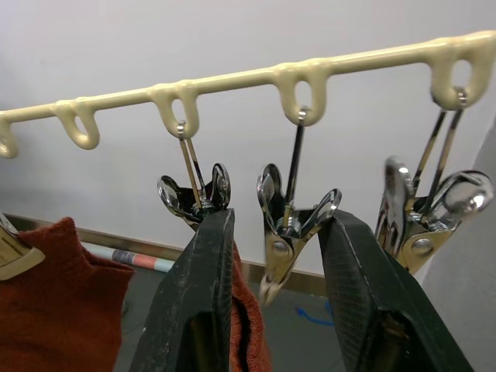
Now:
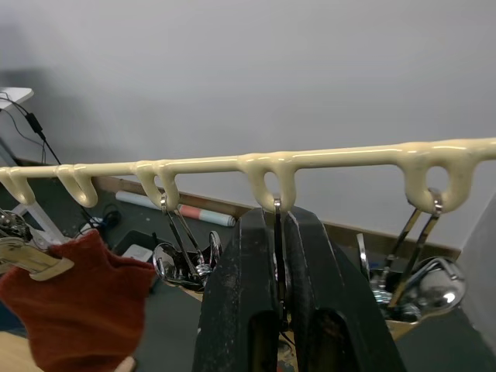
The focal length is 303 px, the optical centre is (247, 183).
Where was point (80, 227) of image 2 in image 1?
hidden
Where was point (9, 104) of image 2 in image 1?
out of view
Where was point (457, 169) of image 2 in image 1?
on the gripper
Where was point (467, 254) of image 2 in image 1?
hidden
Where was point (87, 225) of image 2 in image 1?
hidden
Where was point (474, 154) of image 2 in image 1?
moved
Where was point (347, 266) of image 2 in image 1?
on the gripper
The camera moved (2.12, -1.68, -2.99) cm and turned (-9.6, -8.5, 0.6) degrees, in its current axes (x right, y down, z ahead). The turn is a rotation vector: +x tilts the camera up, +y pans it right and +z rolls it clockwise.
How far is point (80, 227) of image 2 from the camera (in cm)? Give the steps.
Same point in image 1: hidden, so can't triangulate
Depth ~ 124.5 cm
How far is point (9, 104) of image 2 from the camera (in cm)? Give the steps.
Same point in image 1: out of view, so can't triangulate
Depth ~ 87.2 cm
